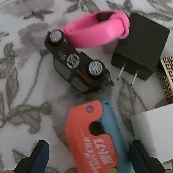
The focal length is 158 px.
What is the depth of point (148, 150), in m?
0.107
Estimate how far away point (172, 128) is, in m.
0.107
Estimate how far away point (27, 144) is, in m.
0.131
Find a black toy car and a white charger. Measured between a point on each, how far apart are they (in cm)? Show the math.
Black toy car: pixel (79, 65), depth: about 11.5 cm
White charger: pixel (161, 132), depth: about 10.6 cm
Gap in the image plane: about 7.8 cm
Depth gap = 11.5 - 10.6 = 0.9 cm
Total distance = sqrt(gap in the image plane^2 + depth gap^2) = sqrt(7.8^2 + 0.9^2) = 7.9 cm
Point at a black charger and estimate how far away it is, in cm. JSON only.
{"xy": [140, 46], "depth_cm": 12.1}
